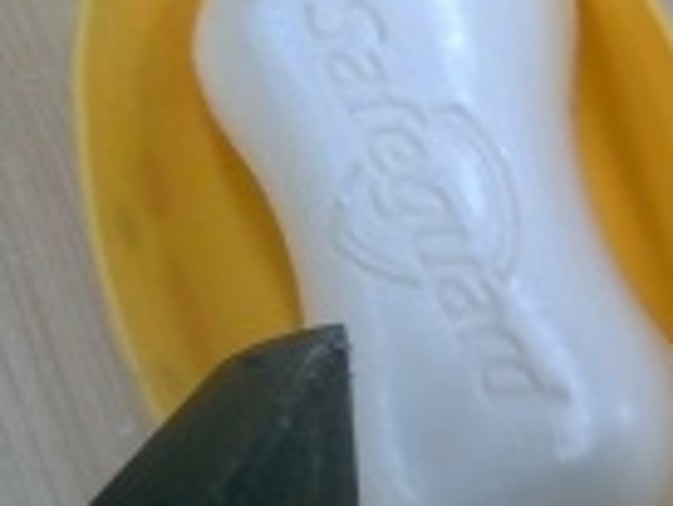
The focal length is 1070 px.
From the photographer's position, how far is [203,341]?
0.500 feet

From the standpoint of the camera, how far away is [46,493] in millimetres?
191

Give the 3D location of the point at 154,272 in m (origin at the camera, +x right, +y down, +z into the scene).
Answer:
(-0.023, 0.003, 0.154)

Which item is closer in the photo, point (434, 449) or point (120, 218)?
point (434, 449)

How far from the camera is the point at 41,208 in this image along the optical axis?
20.6 cm

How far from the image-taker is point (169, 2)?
16.8cm

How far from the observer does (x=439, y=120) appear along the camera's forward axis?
13.7cm

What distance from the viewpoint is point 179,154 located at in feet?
0.531

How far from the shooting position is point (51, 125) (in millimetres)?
210

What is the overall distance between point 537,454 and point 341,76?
2.12 inches

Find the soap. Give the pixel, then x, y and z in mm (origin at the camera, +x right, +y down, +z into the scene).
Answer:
(449,238), at (14, -2, 132)

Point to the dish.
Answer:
[670,174]

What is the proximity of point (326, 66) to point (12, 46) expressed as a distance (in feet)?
0.307

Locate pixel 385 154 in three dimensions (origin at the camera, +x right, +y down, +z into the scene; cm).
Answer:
(0.7, -1.2, 13.7)

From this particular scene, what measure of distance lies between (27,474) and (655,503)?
112mm

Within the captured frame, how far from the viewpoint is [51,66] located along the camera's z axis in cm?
21.4

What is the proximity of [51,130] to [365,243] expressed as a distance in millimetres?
93
